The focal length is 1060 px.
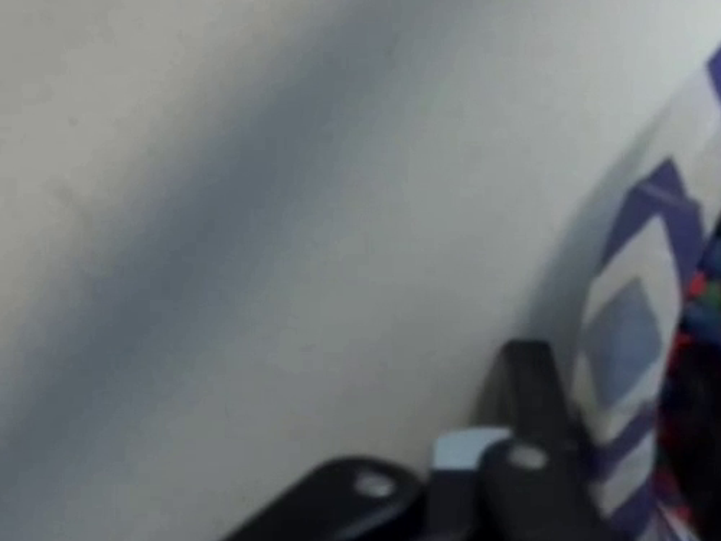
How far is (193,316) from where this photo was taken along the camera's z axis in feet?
0.499

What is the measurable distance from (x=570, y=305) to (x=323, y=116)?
0.054 m

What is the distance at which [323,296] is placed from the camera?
158mm

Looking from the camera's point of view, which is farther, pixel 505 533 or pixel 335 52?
pixel 335 52

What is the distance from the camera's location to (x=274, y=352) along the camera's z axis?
0.158 metres

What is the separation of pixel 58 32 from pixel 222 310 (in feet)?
0.143

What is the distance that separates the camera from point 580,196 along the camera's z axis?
16.8cm

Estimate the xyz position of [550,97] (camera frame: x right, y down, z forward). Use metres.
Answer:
(0.029, -0.026, 0.161)

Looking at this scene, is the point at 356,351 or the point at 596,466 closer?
the point at 596,466

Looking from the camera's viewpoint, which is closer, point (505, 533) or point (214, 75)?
point (505, 533)

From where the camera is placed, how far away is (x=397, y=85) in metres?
0.152

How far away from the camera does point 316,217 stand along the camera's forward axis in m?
0.154

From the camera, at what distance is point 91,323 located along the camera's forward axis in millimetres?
147

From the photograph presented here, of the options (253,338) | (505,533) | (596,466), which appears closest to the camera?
(505,533)

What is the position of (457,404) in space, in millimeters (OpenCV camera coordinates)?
(16, 22, 172)

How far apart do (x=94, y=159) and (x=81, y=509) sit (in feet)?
0.170

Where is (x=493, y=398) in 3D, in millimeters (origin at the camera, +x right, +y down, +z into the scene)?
(22, 21, 174)

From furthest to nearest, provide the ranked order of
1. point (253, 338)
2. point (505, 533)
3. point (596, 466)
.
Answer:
point (253, 338) → point (596, 466) → point (505, 533)

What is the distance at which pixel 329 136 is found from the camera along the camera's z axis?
15.1 cm

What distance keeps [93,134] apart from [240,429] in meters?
0.049

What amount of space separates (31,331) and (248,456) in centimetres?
3.8

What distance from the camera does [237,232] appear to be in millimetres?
151
